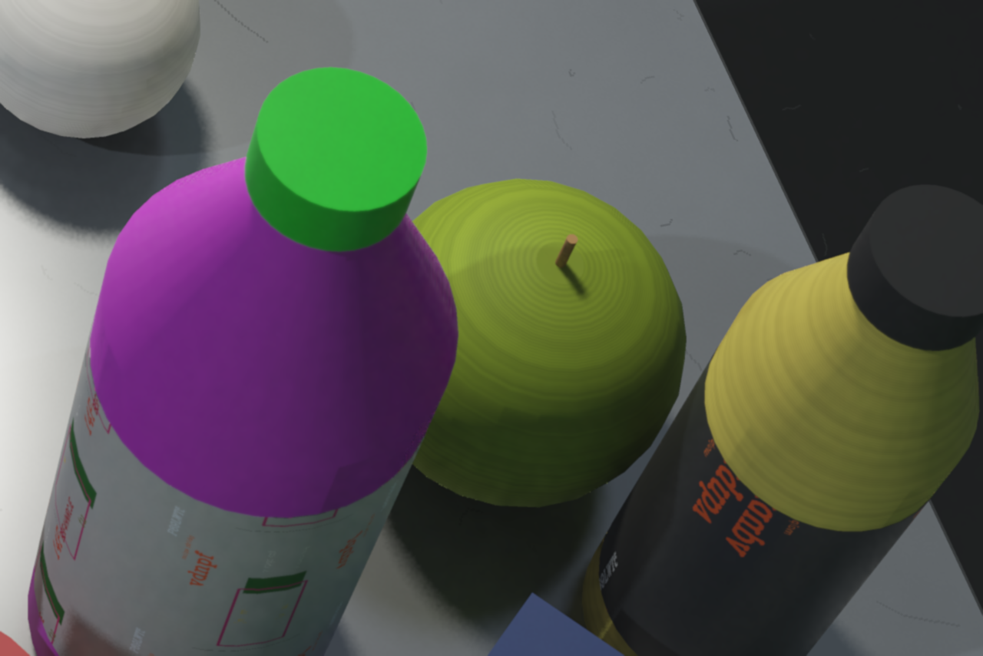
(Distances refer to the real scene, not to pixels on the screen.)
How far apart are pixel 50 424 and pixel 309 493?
0.499 ft

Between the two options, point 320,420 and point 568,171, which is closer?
point 320,420

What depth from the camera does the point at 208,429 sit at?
52.7cm

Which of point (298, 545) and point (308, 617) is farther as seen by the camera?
point (308, 617)

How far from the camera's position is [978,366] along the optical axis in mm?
1820

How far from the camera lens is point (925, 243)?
1.822ft

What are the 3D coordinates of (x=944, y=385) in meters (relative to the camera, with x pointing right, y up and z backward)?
(0.090, -0.011, -0.572)

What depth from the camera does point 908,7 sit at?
77.27 inches

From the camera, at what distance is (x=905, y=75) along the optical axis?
1.930 metres

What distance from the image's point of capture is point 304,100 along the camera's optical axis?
0.502 metres

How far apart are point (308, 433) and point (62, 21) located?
185 mm

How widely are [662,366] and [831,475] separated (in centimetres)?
8.3

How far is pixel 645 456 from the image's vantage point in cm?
71.0

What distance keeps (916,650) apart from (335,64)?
211 mm

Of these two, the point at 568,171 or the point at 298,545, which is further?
the point at 568,171

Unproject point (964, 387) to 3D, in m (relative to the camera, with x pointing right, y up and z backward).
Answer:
(0.095, -0.012, -0.579)

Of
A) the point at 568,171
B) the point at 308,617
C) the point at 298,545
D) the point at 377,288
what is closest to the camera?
the point at 377,288

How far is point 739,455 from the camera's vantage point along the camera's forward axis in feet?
1.945

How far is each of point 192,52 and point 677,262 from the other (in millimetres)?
138

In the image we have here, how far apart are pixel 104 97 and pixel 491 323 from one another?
115 millimetres

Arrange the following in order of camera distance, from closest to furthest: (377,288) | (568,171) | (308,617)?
(377,288)
(308,617)
(568,171)

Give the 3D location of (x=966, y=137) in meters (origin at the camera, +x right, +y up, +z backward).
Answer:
(0.315, 0.126, -1.915)

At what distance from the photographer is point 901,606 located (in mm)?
706
